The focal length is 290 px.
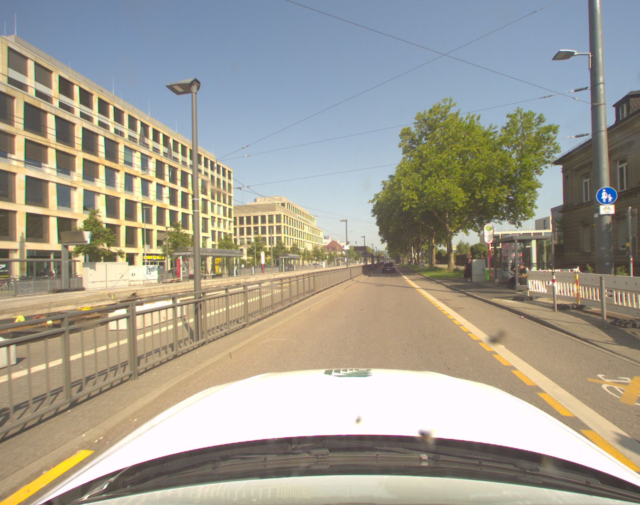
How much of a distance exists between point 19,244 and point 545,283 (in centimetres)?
4306

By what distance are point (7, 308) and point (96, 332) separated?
7.89m

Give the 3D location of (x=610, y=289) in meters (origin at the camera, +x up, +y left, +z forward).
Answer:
(-0.92, -7.38, 6.66)

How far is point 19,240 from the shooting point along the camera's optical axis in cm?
3132

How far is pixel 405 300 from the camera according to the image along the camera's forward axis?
1099 centimetres

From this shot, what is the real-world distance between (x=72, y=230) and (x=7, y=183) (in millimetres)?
6941

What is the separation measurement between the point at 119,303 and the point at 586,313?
18474 millimetres

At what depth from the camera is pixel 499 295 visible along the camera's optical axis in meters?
11.4

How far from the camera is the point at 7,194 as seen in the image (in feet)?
101

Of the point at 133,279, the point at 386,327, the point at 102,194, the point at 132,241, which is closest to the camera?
the point at 386,327

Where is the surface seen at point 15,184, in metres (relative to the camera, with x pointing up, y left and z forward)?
(6.55, 29.65, 31.33)

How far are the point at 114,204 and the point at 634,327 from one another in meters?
50.1

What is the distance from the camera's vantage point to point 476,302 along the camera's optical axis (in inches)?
420

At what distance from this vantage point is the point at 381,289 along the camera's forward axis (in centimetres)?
1578

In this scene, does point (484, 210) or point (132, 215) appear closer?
point (484, 210)

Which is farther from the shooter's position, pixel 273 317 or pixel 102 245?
pixel 102 245

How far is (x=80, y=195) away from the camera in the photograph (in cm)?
3693

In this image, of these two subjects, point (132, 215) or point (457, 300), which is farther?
point (132, 215)

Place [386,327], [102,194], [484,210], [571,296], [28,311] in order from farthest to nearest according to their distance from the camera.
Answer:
[102,194]
[484,210]
[28,311]
[571,296]
[386,327]

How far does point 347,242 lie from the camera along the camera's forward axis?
2232 cm

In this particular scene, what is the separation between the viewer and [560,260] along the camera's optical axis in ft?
79.1

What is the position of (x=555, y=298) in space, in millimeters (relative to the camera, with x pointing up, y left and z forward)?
(-1475, -7740, 8766)

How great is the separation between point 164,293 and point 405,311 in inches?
621
